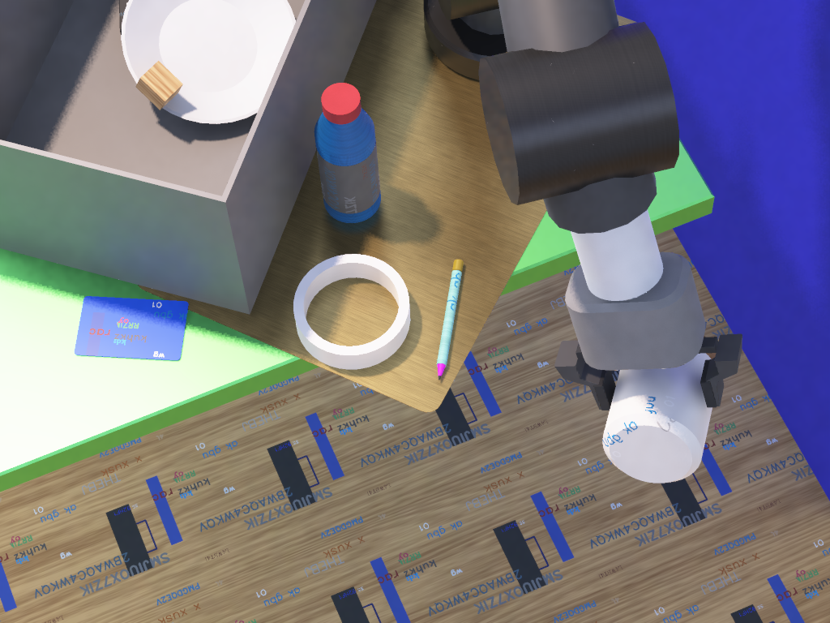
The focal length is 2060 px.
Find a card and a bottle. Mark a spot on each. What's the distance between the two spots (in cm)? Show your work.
Card: pixel (131, 328), depth ≈ 165.4 cm
Bottle: pixel (347, 156), depth ≈ 160.8 cm
Offset in the image plane ≈ 22.1 cm
Depth offset = 165.4 - 160.8 = 4.6 cm
Distance = sqrt(offset in the image plane^2 + depth offset^2) = sqrt(22.1^2 + 4.6^2) = 22.6 cm
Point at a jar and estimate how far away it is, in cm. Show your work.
Position in the image: (658, 422)
Edges: (645, 481), (668, 368)
Apparent span = sqrt((668 - 645)^2 + (481 - 368)^2) = 115 px
Real span ≈ 8.2 cm
Distance = focal length * real span / apparent span = 2060 * 8.2 / 115 = 146.9 cm
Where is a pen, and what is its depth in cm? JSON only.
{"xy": [449, 316], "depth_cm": 164.1}
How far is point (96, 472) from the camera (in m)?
2.576
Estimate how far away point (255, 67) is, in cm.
175.5
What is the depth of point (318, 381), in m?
2.627
